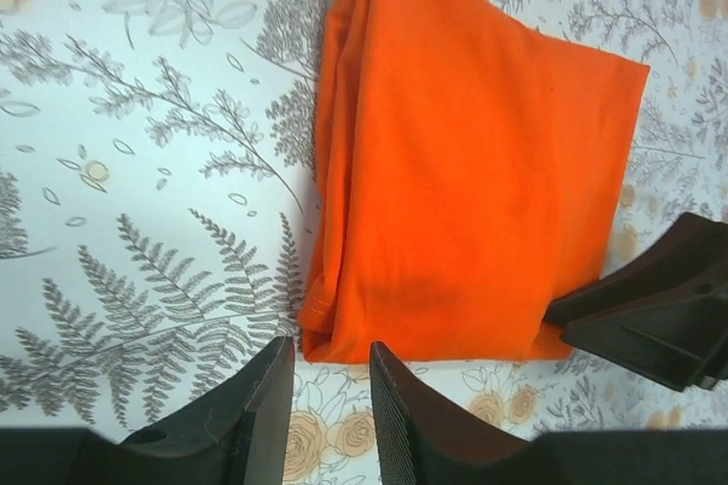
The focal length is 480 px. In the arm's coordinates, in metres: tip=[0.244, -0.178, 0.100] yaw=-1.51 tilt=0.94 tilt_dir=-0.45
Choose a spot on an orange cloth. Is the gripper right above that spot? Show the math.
Orange cloth: at (475, 132)
Going straight down, the gripper lands at: (228, 317)
Gap right in the picture ~ 0.130 m
Gap up in the picture ~ 0.095 m
Picture right, in the arm's axes = (cos(yaw), sin(yaw)) = (cos(-1.51), sin(-1.51)) = (0.061, -0.998)
Picture up, in the arm's axes = (-sin(yaw), cos(yaw)) = (0.998, 0.061)
Move = gap right * picture right + gap up * picture up = 0.130 * (0.061, -0.998) + 0.095 * (0.998, 0.061) = (0.103, -0.124) m
New position = tip + move = (0.244, -0.178) + (0.103, -0.124) = (0.347, -0.302) m
Distance to move = sqrt(0.103**2 + (-0.124)**2) = 0.161 m
Lined up (within 0.02 m)? 0.161 >= 0.02, so no
